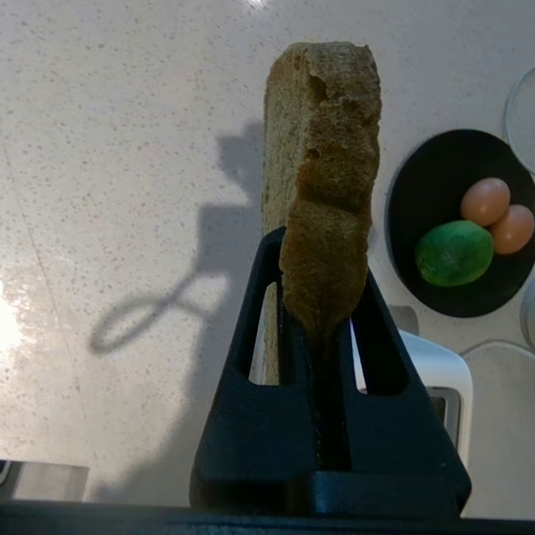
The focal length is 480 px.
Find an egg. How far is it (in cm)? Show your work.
Pixel: (484, 203)
Edge pixels: (465, 192), (506, 209)
Size in the image = √((506 - 465)² + (209 - 192)²) = 44 px
Physical size ≈ 4.3 cm
Depth = focal length × physical size / size in the image = 480 × 4.3 / 44 = 46.9 cm
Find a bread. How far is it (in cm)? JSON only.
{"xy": [322, 86], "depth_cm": 9.0}
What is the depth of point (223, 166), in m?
0.45
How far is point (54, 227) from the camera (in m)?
0.41
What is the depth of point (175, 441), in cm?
44.8
